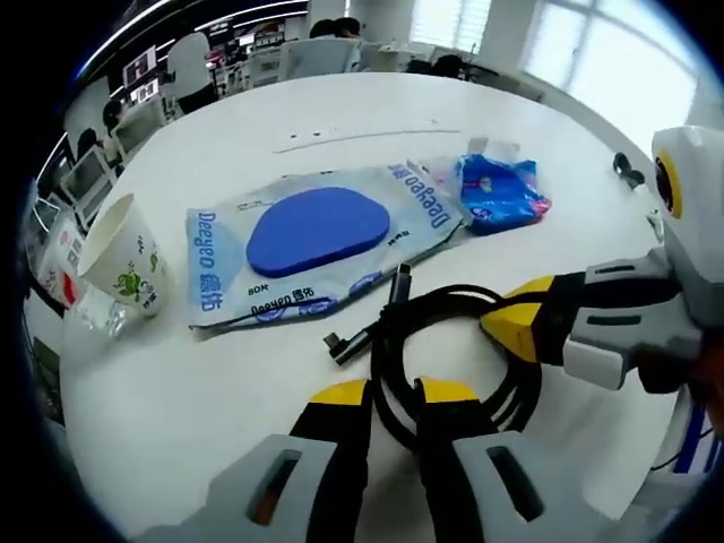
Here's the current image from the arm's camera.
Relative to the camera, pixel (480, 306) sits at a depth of 0.148 meters.
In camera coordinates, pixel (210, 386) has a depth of 0.112 meters.
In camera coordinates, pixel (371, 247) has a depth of 0.171 meters.
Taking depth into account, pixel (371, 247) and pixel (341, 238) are 0.023 meters apart.
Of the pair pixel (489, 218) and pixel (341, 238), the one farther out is pixel (489, 218).
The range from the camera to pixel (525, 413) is 0.113 meters.
